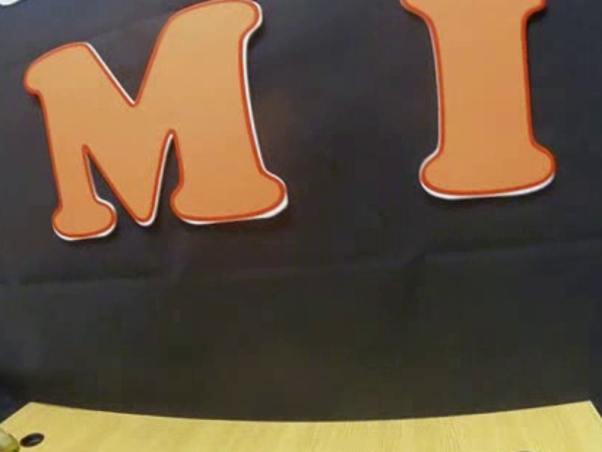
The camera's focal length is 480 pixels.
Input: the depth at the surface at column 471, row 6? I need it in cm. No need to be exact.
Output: 44 cm
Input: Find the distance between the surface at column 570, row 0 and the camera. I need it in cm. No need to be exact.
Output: 41 cm
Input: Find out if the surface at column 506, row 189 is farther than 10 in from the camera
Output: yes
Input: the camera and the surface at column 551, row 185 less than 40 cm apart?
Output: no
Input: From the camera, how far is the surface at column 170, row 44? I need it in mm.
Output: 504 mm
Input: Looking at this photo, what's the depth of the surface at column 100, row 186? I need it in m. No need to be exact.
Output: 0.58 m
